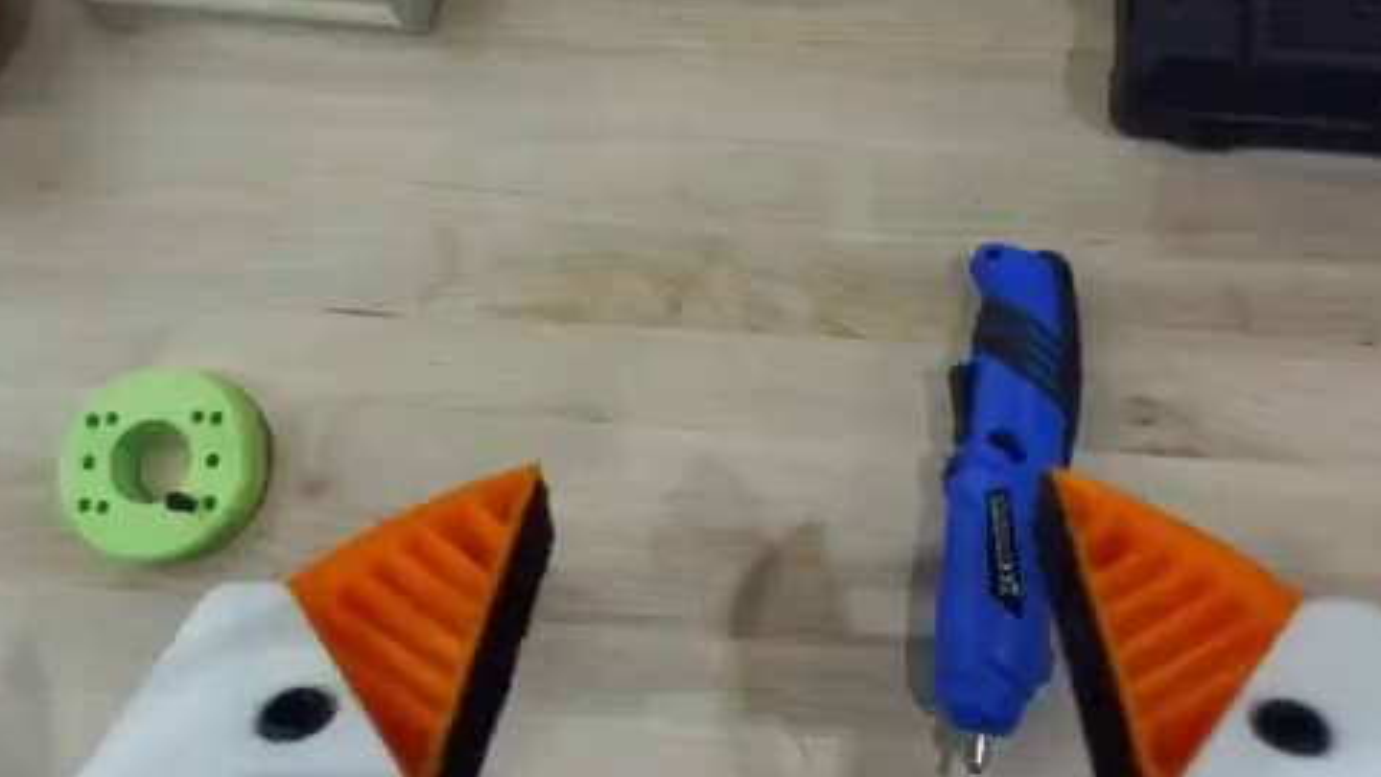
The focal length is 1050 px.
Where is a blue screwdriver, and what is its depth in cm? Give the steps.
Pixel: (1017, 387)
Opposite edges: (994, 739), (1023, 251)
Span in the image = √((1023 - 994)² + (739 - 251)²) = 489 px
True span ≈ 20.1 cm
Depth = focal length × true span / span in the image = 1050 × 20.1 / 489 = 43.2 cm
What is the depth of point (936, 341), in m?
0.48
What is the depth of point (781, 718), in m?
0.45
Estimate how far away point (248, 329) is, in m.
0.50
